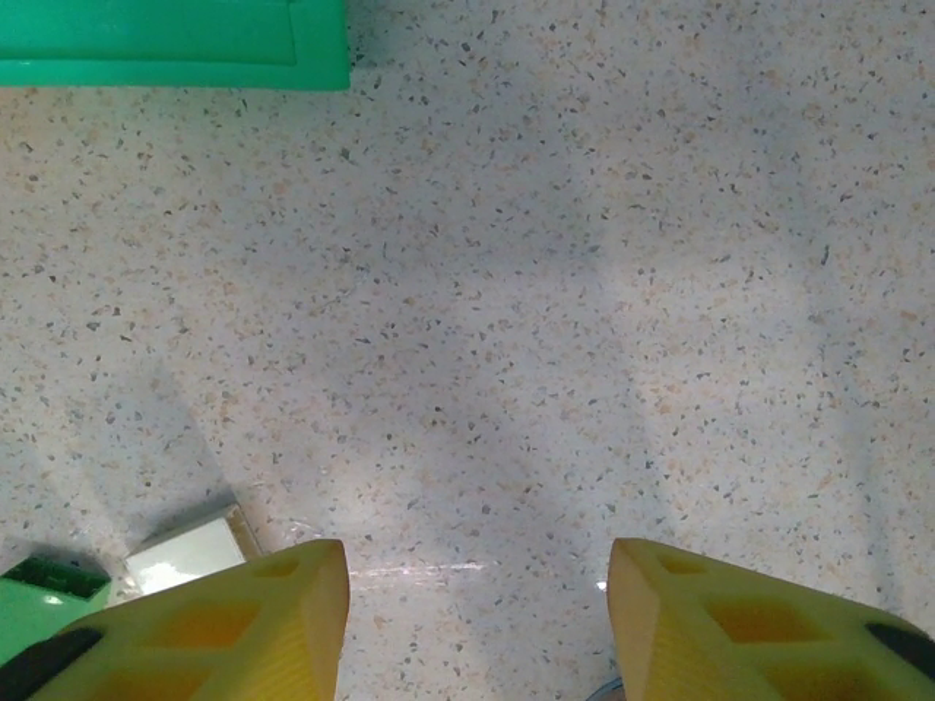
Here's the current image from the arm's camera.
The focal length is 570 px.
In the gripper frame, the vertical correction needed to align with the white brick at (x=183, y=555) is 7.9 cm down.
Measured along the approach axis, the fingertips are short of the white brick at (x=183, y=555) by 8.0 cm.
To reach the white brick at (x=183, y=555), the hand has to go left.
